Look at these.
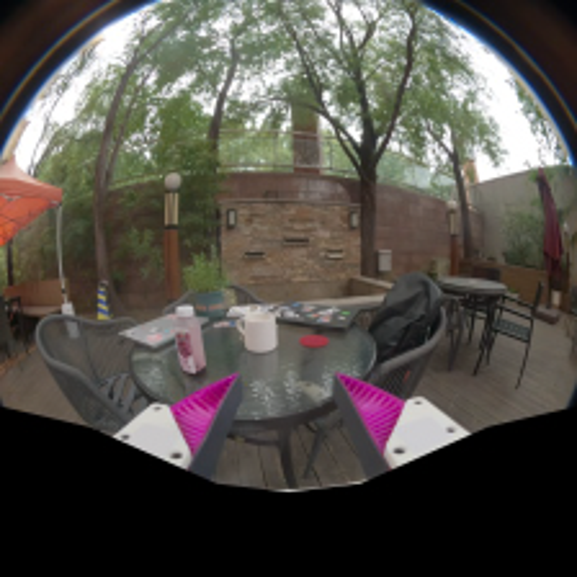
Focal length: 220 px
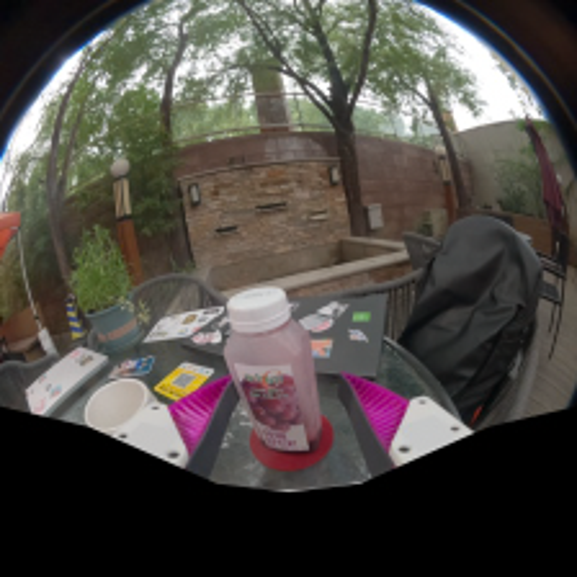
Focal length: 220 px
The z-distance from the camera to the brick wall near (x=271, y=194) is 3.15 metres.
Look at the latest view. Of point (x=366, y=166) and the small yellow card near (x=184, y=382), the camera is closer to the small yellow card near (x=184, y=382).
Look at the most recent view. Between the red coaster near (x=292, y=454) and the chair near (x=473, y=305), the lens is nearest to the red coaster.
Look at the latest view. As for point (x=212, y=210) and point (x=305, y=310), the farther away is point (x=212, y=210).
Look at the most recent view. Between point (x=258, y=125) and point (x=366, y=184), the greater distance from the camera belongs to point (x=366, y=184).
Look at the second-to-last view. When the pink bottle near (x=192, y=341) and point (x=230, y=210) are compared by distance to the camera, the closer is the pink bottle near (x=192, y=341).
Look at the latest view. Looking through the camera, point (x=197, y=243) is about 3.02 metres away.
